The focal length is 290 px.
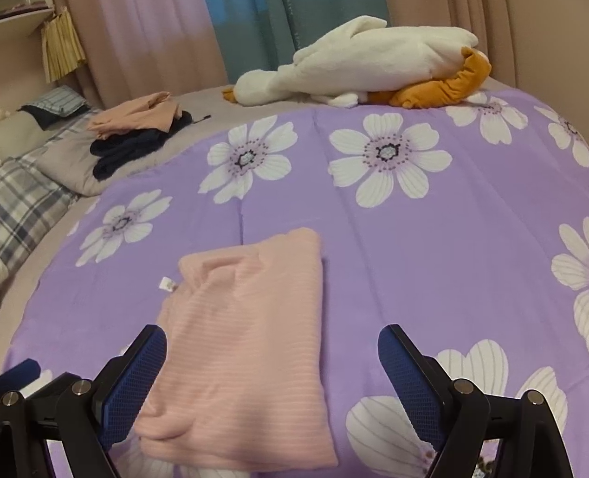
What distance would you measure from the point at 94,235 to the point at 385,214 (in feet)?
2.063

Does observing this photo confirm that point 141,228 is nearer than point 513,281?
No

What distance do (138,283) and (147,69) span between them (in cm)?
138.3

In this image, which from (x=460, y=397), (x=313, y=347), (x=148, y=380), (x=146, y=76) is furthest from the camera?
(x=146, y=76)

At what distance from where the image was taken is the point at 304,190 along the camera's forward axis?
0.492 m

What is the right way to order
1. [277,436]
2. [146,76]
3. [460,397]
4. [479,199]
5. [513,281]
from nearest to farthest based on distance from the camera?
[460,397]
[277,436]
[513,281]
[479,199]
[146,76]

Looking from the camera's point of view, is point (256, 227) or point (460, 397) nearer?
point (460, 397)

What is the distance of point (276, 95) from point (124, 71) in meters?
1.067

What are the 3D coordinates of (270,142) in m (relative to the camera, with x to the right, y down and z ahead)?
(-0.051, -0.213, 0.602)

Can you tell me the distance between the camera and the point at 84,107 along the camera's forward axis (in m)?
1.097

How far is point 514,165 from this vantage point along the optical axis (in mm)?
413

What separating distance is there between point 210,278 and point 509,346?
0.320 meters

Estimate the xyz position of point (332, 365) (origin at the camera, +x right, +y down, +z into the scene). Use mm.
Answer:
(37, 119, 251)

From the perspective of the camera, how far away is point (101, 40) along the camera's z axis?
102.0cm

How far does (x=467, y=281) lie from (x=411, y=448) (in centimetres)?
19.6

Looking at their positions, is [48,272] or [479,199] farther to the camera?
[48,272]

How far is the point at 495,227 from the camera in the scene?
0.331 meters

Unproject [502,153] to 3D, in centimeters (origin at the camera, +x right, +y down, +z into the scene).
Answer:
(41.5, -17.2, 43.9)

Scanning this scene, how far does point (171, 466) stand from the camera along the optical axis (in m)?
0.182

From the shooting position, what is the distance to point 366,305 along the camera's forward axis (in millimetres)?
300

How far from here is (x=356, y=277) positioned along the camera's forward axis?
33.3 centimetres

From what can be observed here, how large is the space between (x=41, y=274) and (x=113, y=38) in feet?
4.441

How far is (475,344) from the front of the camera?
0.749ft
